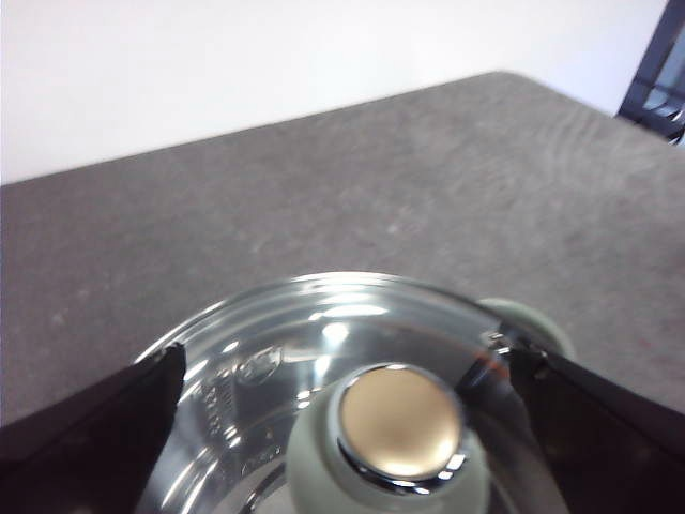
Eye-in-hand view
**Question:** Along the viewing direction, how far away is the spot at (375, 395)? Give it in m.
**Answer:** ~0.164 metres

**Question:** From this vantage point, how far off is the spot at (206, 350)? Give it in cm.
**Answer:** ~25.0 centimetres

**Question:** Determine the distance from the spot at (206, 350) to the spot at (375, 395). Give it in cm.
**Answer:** ~11.9 centimetres

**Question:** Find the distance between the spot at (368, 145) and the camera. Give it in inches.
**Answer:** ~26.7 inches

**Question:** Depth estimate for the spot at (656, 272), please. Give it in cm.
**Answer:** ~52.7 centimetres

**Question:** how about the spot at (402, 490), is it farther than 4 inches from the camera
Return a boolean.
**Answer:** true

